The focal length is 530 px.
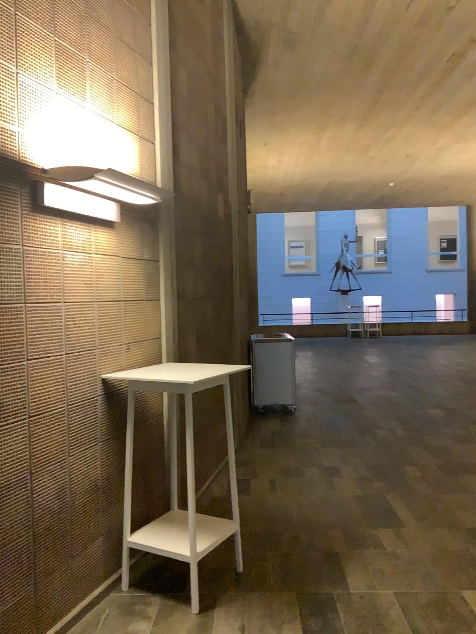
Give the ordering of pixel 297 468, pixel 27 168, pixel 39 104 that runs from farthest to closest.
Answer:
pixel 297 468 > pixel 39 104 > pixel 27 168

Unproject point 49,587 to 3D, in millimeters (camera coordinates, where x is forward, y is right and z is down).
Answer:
(2439, -867, 1283)

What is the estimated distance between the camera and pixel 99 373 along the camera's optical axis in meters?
2.82

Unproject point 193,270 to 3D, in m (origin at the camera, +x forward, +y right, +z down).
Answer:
(4.28, -0.35, -0.33)

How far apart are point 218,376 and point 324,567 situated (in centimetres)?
126

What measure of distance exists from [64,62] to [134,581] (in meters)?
2.74

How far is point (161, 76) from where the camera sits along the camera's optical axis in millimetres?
3486

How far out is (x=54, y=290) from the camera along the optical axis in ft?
8.19

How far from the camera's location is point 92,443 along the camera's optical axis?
9.06 ft

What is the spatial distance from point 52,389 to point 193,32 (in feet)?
10.6

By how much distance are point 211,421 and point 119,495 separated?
4.98 ft

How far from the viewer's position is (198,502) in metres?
3.65

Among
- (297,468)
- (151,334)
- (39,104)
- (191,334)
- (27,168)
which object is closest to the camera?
(27,168)

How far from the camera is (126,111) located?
3.10 m

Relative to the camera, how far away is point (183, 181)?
13.6 ft

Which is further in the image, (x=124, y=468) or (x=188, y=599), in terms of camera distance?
(x=124, y=468)

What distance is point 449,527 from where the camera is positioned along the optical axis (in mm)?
3498

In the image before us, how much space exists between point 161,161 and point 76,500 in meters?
2.11

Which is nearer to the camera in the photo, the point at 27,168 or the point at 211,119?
the point at 27,168

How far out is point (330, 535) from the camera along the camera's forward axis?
3404mm

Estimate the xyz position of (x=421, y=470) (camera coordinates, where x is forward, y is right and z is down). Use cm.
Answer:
(457, 160, 139)

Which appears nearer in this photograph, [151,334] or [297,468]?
[151,334]

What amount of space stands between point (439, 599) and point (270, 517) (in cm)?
129
